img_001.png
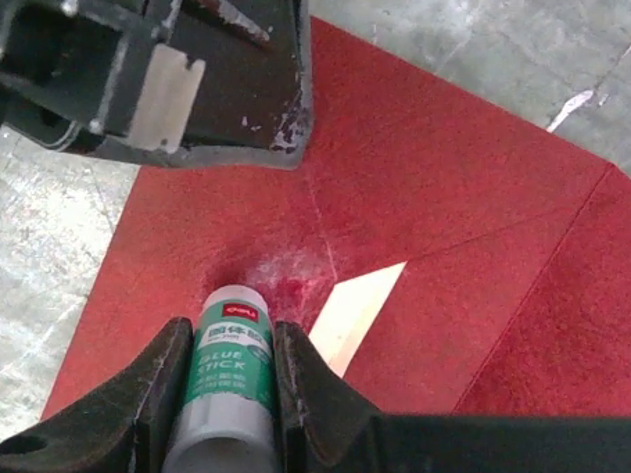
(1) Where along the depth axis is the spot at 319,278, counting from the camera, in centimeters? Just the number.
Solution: 16.3
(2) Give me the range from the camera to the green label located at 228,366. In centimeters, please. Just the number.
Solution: 11.4
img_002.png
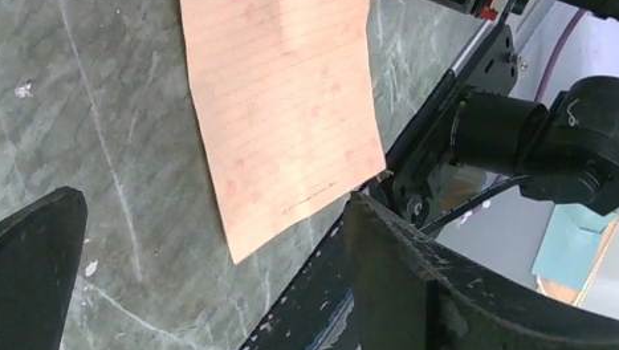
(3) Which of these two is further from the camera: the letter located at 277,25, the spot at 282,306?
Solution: spot at 282,306
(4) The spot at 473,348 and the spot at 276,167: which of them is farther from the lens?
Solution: spot at 276,167
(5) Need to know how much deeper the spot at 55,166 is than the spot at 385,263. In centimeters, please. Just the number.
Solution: 13.2
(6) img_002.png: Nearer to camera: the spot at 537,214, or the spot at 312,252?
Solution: spot at 312,252
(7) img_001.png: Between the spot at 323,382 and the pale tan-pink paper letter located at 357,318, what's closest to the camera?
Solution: spot at 323,382
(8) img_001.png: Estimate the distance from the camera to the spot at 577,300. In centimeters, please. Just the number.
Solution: 17.0
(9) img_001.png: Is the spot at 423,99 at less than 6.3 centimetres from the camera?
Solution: no
